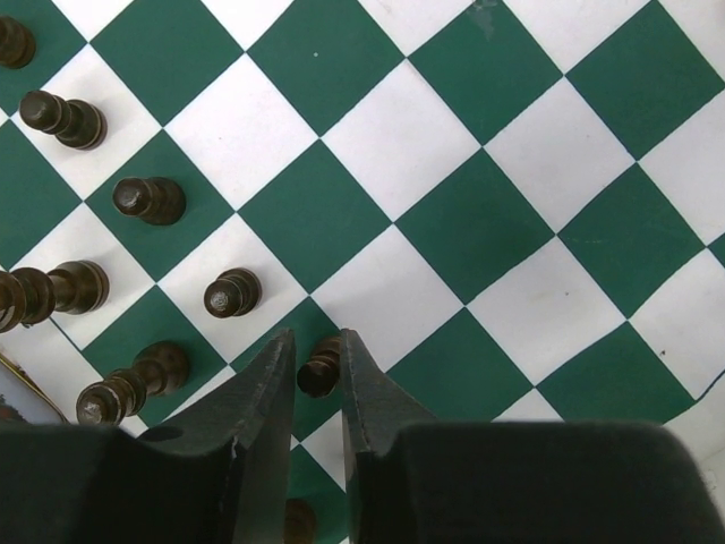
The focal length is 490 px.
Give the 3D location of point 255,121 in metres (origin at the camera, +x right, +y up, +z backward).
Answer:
(-0.036, 0.050, -0.161)

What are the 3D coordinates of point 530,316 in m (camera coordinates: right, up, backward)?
(0.056, -0.015, -0.167)

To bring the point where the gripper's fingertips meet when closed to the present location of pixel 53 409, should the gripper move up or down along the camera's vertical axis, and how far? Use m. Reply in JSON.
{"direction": "down", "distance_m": 0.028}

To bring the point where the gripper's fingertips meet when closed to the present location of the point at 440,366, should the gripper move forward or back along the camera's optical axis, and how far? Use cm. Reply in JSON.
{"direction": "forward", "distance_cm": 2.0}

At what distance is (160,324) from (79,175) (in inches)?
2.26

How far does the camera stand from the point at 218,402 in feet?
0.287

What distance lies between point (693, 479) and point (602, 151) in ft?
0.497

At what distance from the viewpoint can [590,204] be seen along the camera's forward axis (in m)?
0.165

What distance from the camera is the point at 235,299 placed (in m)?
0.141

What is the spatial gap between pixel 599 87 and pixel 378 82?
7.2 centimetres

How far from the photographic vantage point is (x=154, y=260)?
0.164 metres

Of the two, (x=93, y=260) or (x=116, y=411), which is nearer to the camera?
(x=116, y=411)

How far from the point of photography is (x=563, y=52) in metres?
0.161

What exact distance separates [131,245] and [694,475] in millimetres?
166

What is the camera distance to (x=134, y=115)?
6.31 inches

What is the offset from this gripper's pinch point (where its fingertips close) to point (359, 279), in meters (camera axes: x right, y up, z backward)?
(0.013, 0.018, -0.017)

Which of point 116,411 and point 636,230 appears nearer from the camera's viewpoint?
point 116,411

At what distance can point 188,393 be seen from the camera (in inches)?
6.60

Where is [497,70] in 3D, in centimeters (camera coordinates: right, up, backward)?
(4.4, 6.5, -16.1)

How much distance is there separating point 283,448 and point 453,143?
10.9cm

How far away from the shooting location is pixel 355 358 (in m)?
0.114

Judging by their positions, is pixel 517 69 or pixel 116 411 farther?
pixel 517 69

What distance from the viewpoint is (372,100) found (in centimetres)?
16.1

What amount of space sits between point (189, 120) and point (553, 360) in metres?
0.147

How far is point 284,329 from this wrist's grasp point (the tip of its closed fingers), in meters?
0.014
